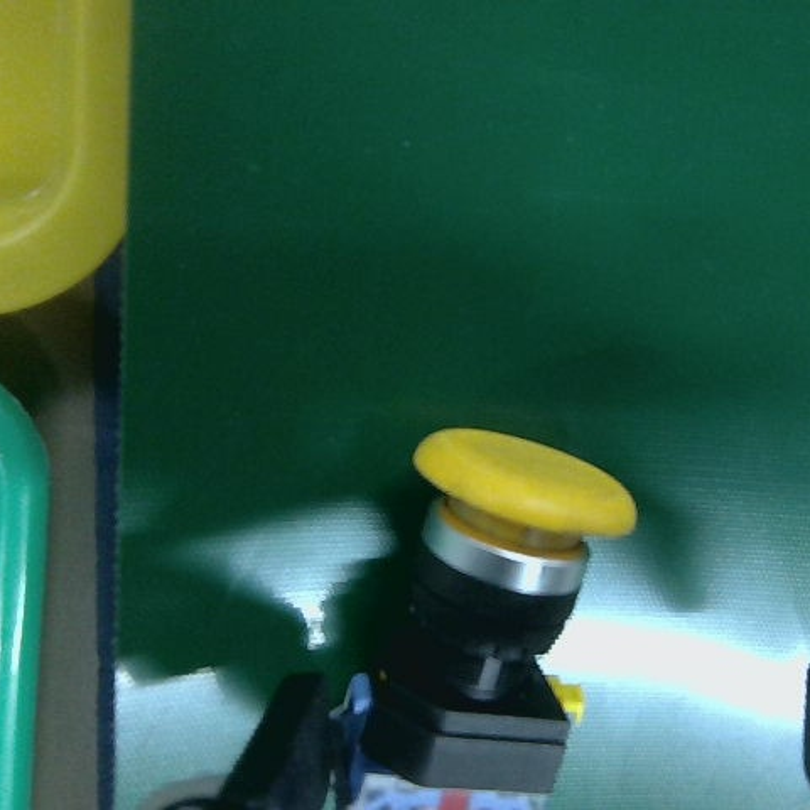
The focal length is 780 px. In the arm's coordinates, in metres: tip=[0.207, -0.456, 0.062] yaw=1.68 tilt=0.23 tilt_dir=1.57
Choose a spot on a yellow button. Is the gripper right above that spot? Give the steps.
Yellow button: at (523, 481)
Where the gripper would land: (561, 689)
Gap right in the picture ≈ -0.014 m
Gap up in the picture ≈ 0.050 m
Picture right, in the arm's axes = (cos(yaw), sin(yaw)) = (cos(1.68), sin(1.68)) = (-0.109, 0.994)
Picture up, in the arm's axes = (-sin(yaw), cos(yaw)) = (-0.994, -0.109)
Move = gap right × picture right + gap up × picture up = -0.014 × (-0.109, 0.994) + 0.050 × (-0.994, -0.109) = (-0.048, -0.019) m
Goal = tip + move = (0.207, -0.456) + (-0.048, -0.019) = (0.159, -0.475) m
Length of the move = √((-0.048)² + (-0.019)²) = 0.052 m
Lined up (within 0.02 m)? 0.052 ≥ 0.02, so no
